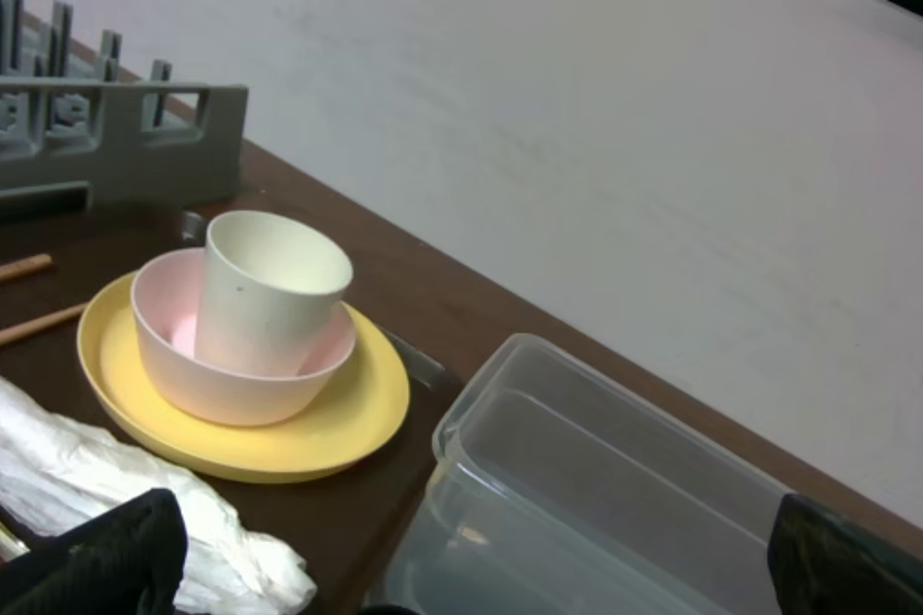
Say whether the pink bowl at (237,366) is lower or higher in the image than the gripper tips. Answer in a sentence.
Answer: The pink bowl at (237,366) is higher in the image.
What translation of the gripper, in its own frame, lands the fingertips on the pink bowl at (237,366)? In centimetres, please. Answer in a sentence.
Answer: The gripper should go 12.0 centimetres left, 7.3 centimetres down and 19.5 centimetres forward.
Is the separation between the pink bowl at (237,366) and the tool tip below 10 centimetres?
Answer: no
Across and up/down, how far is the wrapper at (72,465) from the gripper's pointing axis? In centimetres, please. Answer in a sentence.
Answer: To line the gripper up with the wrapper at (72,465) in its own frame, it should move 16.5 centimetres left and 8.2 centimetres down.
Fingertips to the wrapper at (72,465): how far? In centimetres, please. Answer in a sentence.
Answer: I'd put it at 22.3 centimetres.
